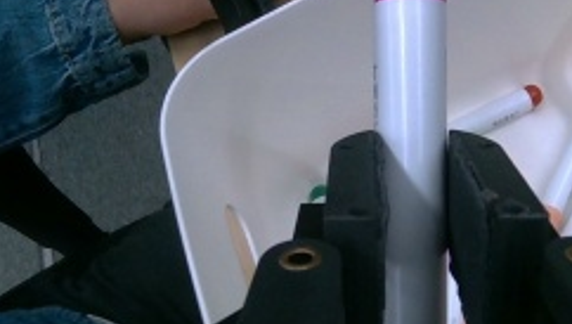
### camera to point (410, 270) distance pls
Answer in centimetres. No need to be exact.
10 centimetres from the camera.

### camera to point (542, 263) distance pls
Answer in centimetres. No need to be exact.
7 centimetres from the camera.

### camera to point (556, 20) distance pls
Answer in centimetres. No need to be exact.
27 centimetres from the camera.

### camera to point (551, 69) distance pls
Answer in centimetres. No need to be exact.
30 centimetres from the camera.

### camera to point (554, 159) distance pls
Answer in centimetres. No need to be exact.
29 centimetres from the camera.

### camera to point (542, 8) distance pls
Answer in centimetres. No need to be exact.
26 centimetres from the camera.

